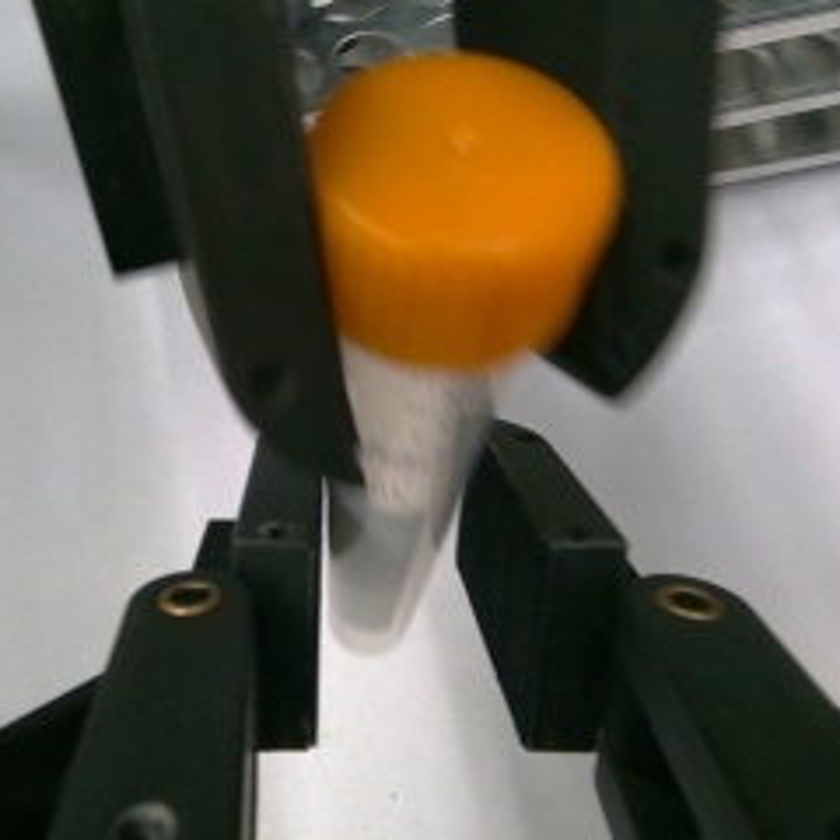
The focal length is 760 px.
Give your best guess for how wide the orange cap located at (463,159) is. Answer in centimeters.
around 2.0 centimetres
